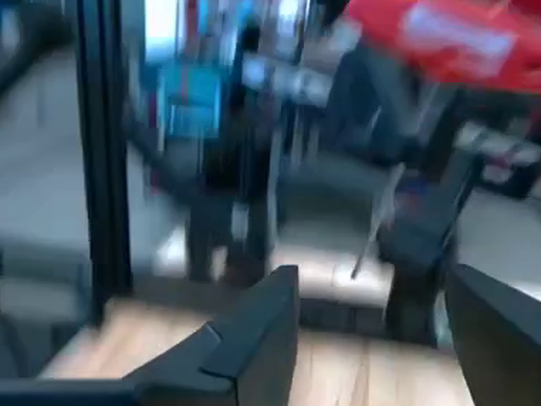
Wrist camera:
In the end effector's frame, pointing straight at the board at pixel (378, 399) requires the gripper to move down.
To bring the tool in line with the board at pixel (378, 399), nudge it right.
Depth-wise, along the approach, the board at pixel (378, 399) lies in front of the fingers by 0.267 m.
